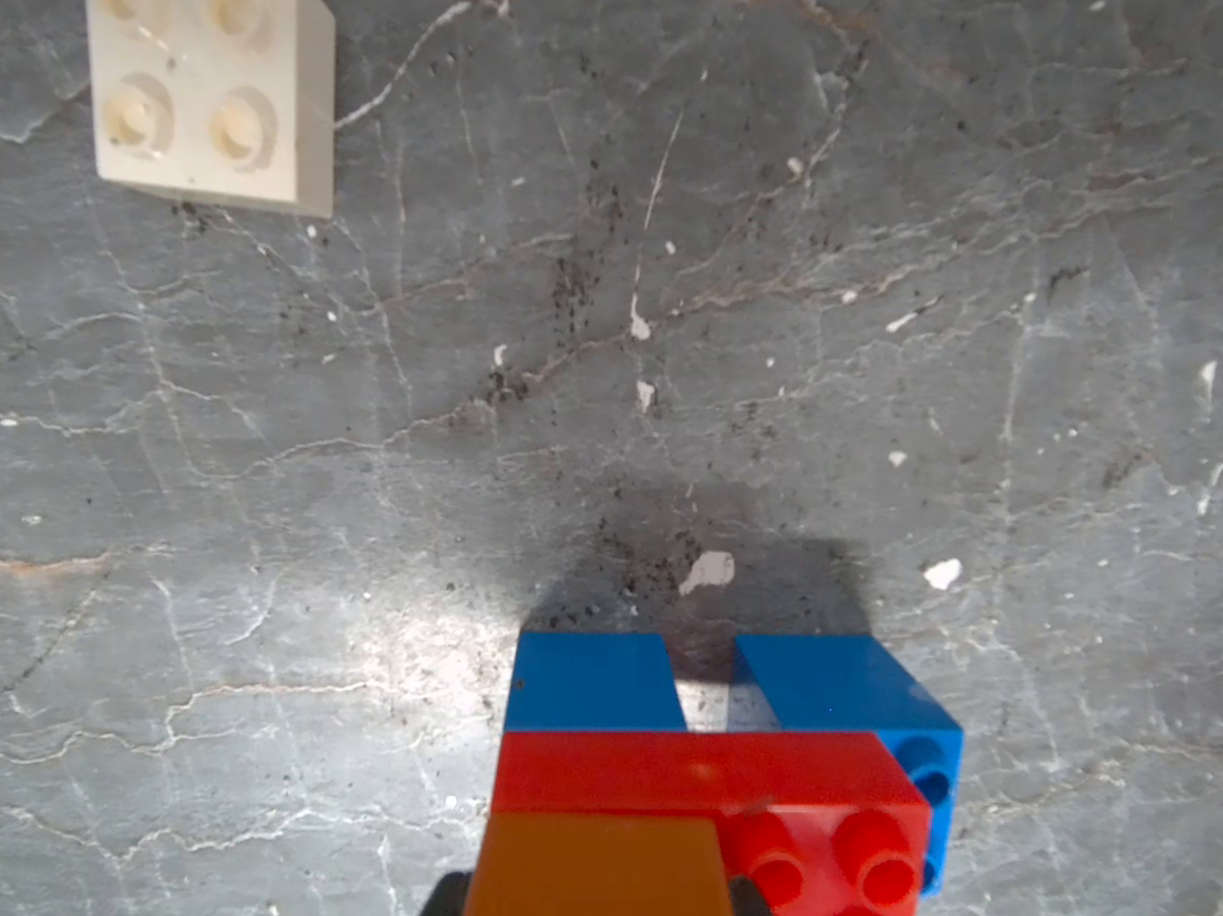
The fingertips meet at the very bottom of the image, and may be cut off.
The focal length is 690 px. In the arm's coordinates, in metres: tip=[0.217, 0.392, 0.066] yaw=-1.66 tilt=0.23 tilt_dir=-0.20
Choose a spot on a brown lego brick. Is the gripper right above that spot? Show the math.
Brown lego brick: pixel (598, 857)
Where the gripper would land: (607, 909)
Offset right in the image ~ -0.001 m
Offset up in the image ~ 0.011 m
Image right, in the arm's axes = (cos(yaw), sin(yaw)) = (cos(-1.66), sin(-1.66)) = (-0.089, -0.996)
Image up, in the arm's axes = (-sin(yaw), cos(yaw)) = (0.996, -0.089)
Move = offset right * image right + offset up * image up = -0.001 * (-0.089, -0.996) + 0.011 * (0.996, -0.089) = (0.011, 0.000) m
New position = tip + move = (0.217, 0.392) + (0.011, 0.000) = (0.228, 0.392) m
Length of the move = sqrt(0.011**2 + 0.000**2) = 0.011 m
Lined up (within 0.02 m)? 0.011 < 0.02, so yes
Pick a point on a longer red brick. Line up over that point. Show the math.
Longer red brick: pixel (717, 780)
Where the gripper would land: (607, 909)
Offset right in the image ~ 0.017 m
Offset up in the image ~ 0.010 m
Image right, in the arm's axes = (cos(yaw), sin(yaw)) = (cos(-1.66), sin(-1.66)) = (-0.089, -0.996)
Image up, in the arm's axes = (-sin(yaw), cos(yaw)) = (0.996, -0.089)
Move = offset right * image right + offset up * image up = 0.017 * (-0.089, -0.996) + 0.010 * (0.996, -0.089) = (0.008, -0.018) m
New position = tip + move = (0.217, 0.392) + (0.008, -0.018) = (0.225, 0.374) m
Length of the move = sqrt(0.008**2 + (-0.018)**2) = 0.01970 m
Lined up already (within 0.02 m)? 0.01970 < 0.02, so yes
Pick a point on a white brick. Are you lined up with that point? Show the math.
White brick: pixel (206, 66)
Where the gripper would land: (607, 909)
Offset right in the image ~ -0.062 m
Offset up in the image ~ 0.110 m
Image right, in the arm's axes = (cos(yaw), sin(yaw)) = (cos(-1.66), sin(-1.66)) = (-0.089, -0.996)
Image up, in the arm's axes = (-sin(yaw), cos(yaw)) = (0.996, -0.089)
Move = offset right * image right + offset up * image up = -0.062 * (-0.089, -0.996) + 0.110 * (0.996, -0.089) = (0.115, 0.052) m
New position = tip + move = (0.217, 0.392) + (0.115, 0.052) = (0.332, 0.444) m
Length of the move = sqrt(0.115**2 + 0.052**2) = 0.126 m
Lined up (within 0.02 m)? 0.126 >= 0.02, so no
